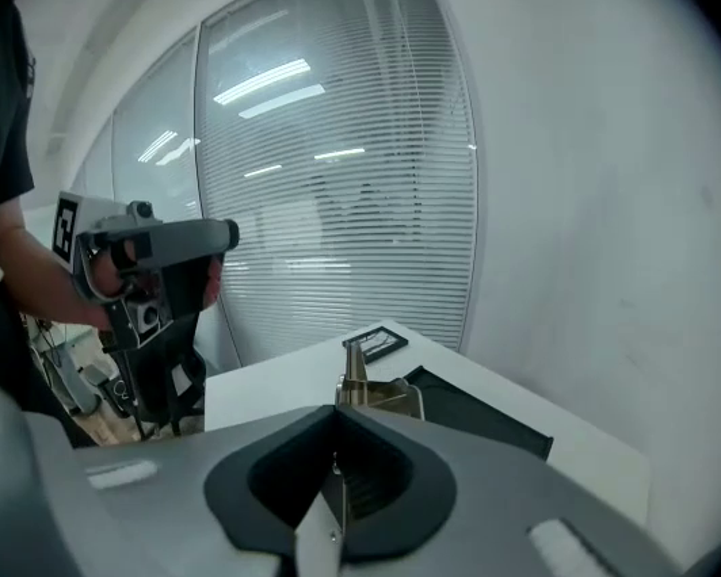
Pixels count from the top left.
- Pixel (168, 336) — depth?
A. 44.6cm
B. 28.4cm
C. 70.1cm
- C
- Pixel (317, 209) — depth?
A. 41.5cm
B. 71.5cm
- B
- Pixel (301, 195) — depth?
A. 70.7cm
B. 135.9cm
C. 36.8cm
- A
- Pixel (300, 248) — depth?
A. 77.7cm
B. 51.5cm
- A
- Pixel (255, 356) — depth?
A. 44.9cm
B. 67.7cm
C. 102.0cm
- C
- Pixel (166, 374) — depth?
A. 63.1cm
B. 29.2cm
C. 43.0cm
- A
